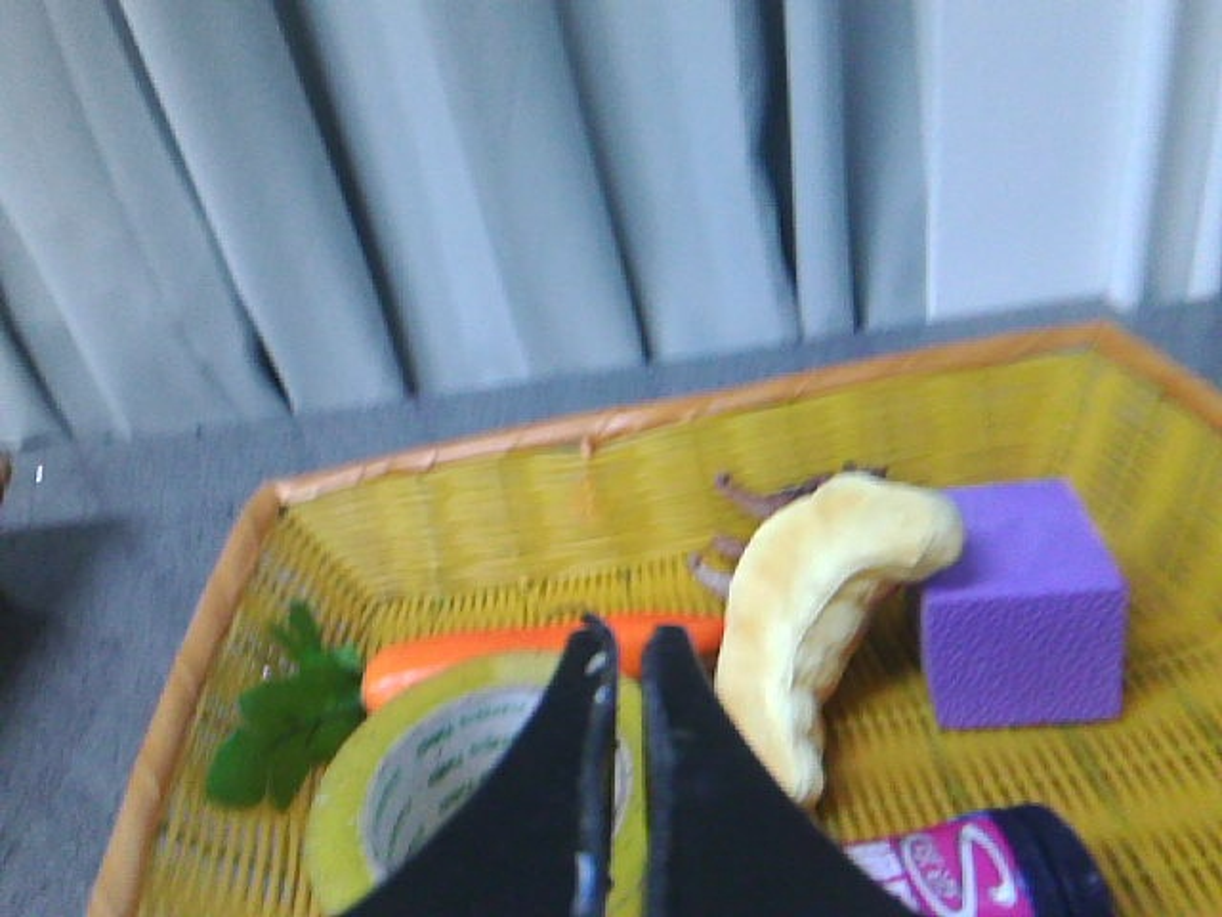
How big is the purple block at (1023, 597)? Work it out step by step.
Real size ≈ 8.3 cm
Edge pixels: (1018, 483), (1030, 725)
Apparent size = √((1030 − 1018)² + (725 − 483)²) = 242 px
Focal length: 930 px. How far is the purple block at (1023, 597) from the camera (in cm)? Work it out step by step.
Distance = focal length × real size ÷ apparent size = 930 × 8.3 ÷ 242 = 31.9 cm
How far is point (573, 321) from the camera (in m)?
0.599
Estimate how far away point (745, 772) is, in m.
0.080
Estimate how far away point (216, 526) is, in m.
0.523
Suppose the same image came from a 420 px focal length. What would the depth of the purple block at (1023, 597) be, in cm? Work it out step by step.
Distance = focal length × real size ÷ apparent size = 420 × 8.3 ÷ 242 = 14.4 cm
